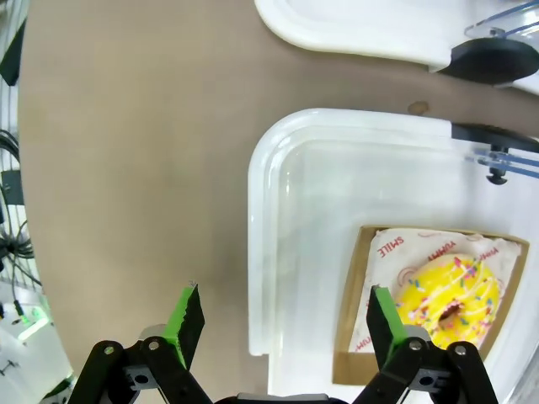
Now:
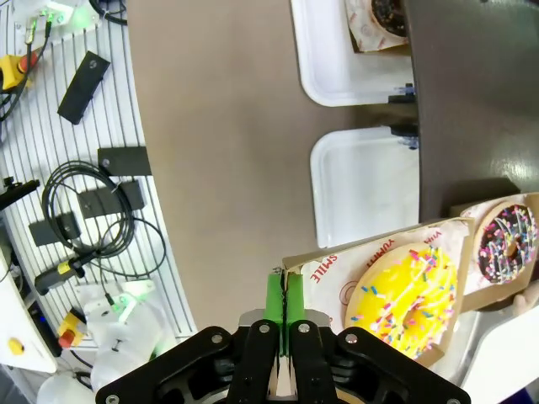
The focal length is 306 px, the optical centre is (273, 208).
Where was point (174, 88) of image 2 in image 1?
[61, 23]
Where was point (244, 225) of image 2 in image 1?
[128, 272]
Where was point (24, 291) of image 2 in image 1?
out of view
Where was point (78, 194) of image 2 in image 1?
[3, 172]
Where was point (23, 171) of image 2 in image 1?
out of view
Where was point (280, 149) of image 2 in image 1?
[198, 138]
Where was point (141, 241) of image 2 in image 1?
hidden
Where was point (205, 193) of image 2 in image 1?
[74, 201]
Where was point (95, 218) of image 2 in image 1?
[16, 206]
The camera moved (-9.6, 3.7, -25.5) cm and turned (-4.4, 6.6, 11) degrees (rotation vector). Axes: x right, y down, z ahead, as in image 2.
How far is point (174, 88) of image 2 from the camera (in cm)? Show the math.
Match in image 1: (61, 23)
Lens distortion: too large to triangulate
Depth ≈ 40.8 cm
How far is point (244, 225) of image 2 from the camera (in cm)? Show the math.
Match in image 1: (128, 272)
Lens distortion: too large to triangulate
Depth ≈ 48.6 cm
